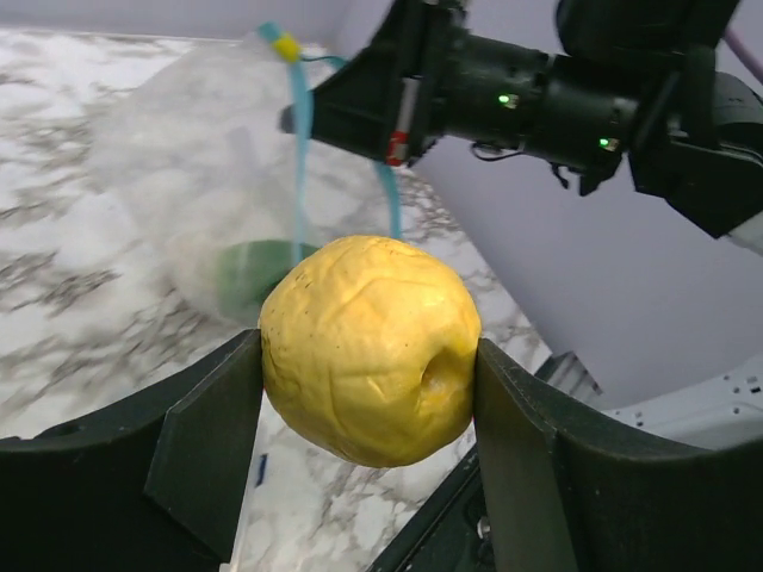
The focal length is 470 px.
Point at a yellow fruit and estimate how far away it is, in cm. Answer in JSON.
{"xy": [372, 327], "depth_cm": 11.8}
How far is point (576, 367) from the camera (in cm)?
82.7
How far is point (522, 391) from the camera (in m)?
0.10
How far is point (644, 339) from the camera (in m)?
0.75
